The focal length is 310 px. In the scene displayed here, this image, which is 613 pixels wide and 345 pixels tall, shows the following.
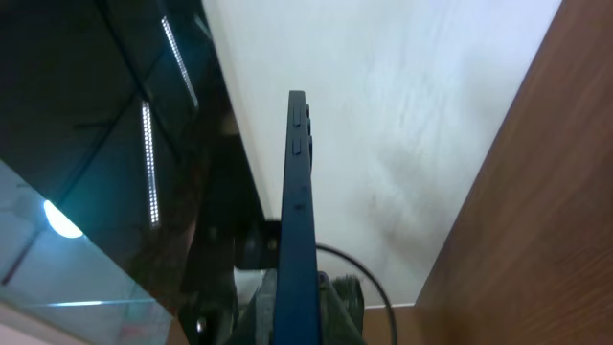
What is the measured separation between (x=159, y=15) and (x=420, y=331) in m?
0.984

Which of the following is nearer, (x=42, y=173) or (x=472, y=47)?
(x=472, y=47)

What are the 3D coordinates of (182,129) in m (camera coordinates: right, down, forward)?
(-0.185, -0.063, 0.472)

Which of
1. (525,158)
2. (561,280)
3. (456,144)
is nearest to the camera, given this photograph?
(561,280)

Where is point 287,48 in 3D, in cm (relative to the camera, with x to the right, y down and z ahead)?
(-1.9, -14.9, 37.6)

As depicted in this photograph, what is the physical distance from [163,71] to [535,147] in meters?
0.486

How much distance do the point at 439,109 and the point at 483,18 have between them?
12.5 cm

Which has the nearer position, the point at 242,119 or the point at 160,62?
the point at 160,62

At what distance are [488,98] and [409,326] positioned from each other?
749 mm

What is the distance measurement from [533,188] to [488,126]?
11.1 cm

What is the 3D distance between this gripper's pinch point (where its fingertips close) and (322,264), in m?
0.712

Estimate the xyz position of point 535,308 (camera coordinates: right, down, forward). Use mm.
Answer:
(303, 179, 402)

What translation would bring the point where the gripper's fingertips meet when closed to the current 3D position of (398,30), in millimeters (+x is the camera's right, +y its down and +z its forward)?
(111, -199, 264)

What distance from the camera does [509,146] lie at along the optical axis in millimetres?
441

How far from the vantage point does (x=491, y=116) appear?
1.462ft

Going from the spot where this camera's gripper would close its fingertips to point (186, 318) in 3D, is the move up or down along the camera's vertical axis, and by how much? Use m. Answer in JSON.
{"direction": "down", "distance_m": 0.112}

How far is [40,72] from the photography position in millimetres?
416

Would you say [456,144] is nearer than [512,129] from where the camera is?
No

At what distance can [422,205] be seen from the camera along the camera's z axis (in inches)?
23.47

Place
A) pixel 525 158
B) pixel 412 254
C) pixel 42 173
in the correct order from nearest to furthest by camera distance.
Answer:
pixel 525 158 → pixel 42 173 → pixel 412 254

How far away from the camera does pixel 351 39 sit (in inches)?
14.48

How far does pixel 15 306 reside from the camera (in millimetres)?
1128

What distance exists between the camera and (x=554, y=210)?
0.362 metres

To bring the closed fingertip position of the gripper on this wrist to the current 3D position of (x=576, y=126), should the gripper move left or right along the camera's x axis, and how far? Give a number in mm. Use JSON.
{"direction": "right", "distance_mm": 288}

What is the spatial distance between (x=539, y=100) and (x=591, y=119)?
7.8 centimetres

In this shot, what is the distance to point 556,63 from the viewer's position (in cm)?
34.7

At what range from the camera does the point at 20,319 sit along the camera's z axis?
1090 millimetres
